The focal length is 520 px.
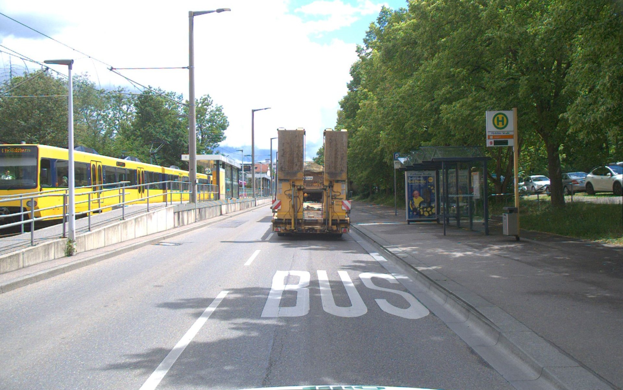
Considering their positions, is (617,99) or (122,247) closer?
(617,99)

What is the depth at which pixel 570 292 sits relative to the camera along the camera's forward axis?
712 cm

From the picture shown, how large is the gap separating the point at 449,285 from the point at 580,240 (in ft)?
24.5

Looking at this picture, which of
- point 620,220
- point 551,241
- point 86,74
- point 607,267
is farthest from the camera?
point 86,74

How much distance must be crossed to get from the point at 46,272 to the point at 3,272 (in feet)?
2.16

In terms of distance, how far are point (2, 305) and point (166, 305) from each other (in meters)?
2.19

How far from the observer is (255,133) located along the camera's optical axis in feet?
177

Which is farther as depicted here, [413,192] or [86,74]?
[86,74]

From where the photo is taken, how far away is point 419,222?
23.2m

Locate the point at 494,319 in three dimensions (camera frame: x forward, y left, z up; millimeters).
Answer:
(5892, -2007, -1372)

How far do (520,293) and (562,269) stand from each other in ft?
7.78

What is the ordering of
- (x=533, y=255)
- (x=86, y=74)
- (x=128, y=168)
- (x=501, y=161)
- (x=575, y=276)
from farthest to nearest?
(x=86, y=74), (x=128, y=168), (x=501, y=161), (x=533, y=255), (x=575, y=276)

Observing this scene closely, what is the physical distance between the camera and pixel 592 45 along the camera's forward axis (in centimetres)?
789

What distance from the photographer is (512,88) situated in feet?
53.2

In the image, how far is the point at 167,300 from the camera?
7.55 meters

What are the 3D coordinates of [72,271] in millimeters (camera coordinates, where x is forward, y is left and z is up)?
(10056, 4684, -1460)

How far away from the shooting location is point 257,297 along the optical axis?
304 inches

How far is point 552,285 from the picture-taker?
25.1 ft

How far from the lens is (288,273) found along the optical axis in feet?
33.5

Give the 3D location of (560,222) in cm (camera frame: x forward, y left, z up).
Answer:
(1595, -742, -90)

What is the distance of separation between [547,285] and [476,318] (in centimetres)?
200

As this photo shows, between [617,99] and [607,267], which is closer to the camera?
[617,99]

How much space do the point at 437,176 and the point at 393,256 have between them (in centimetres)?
1090
